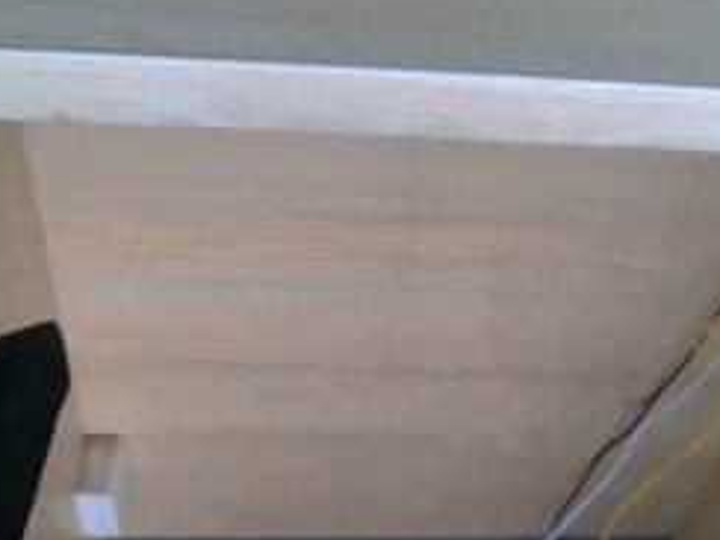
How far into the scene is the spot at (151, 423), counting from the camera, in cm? The spot at (151, 423) sits about 106.1 centimetres away.
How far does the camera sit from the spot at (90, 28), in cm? 25.1 centimetres from the camera.
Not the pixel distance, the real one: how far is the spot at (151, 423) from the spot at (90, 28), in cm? approx 85.5 centimetres
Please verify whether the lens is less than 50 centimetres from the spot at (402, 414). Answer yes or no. No.
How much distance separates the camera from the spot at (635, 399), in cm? Estimated at 108.2 centimetres.
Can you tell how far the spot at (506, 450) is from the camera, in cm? 112.6 centimetres from the camera.
